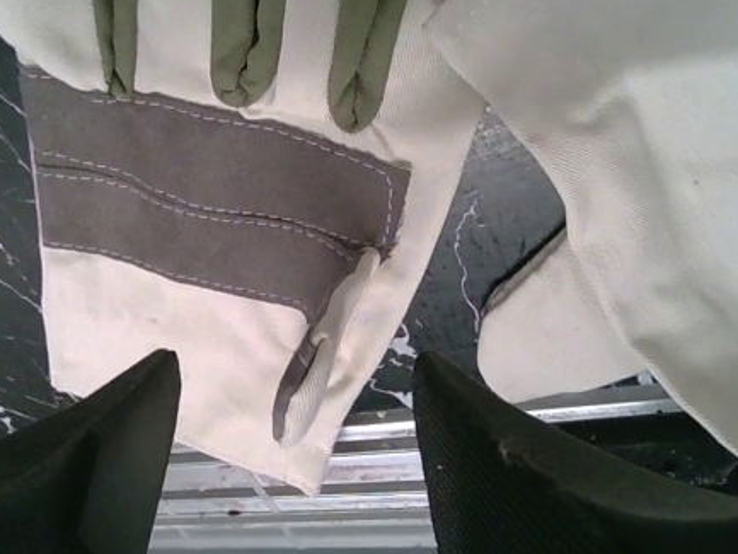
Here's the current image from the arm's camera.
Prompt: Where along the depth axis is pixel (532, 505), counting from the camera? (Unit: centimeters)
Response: 7.6 cm

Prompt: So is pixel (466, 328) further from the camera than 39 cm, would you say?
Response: nope

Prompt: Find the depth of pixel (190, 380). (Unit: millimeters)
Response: 274 mm

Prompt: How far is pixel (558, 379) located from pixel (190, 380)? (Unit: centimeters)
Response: 14.5 cm

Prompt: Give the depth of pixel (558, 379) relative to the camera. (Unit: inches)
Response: 9.1 in

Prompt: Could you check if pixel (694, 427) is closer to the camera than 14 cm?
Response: nope

